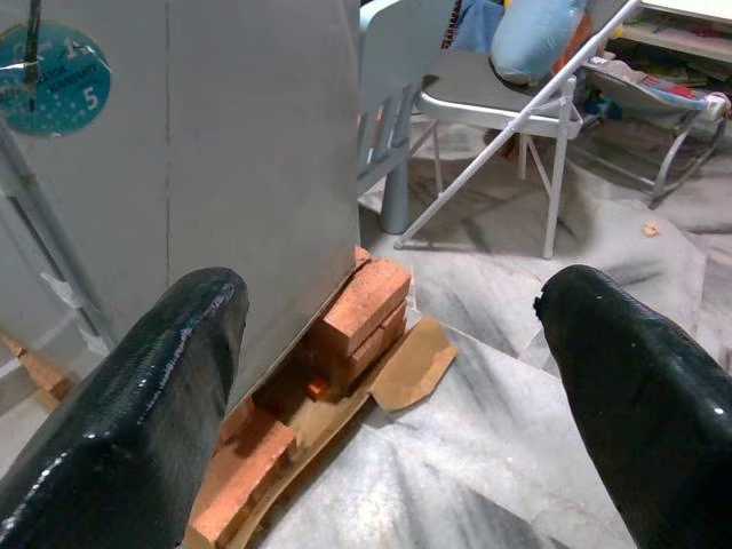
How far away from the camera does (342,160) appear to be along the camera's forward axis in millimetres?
650

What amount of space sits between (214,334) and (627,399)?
0.068 meters

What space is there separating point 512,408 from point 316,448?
393mm

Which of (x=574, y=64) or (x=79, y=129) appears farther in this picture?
(x=574, y=64)

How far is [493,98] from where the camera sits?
100.0cm

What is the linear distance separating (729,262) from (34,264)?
1.516 meters

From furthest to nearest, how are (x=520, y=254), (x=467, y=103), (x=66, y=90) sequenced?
(x=520, y=254) > (x=467, y=103) > (x=66, y=90)

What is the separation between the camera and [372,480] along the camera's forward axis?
31.23 inches

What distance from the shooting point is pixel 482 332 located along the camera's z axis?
101.9 cm

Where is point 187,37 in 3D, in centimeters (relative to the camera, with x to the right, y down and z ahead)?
(-13.5, -17.5, 34.6)

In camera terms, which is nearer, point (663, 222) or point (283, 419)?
point (283, 419)

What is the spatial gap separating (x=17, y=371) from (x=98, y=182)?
0.716 meters

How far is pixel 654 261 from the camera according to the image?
4.019 ft

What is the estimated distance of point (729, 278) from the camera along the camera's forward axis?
1191mm

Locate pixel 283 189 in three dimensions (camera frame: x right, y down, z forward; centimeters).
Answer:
(-9.6, -9.3, 53.7)

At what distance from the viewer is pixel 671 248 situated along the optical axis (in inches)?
49.78

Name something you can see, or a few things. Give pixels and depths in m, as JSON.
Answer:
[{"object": "round teal sticker", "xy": [53, 77], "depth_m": 0.276}]

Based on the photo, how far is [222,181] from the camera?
0.440 meters
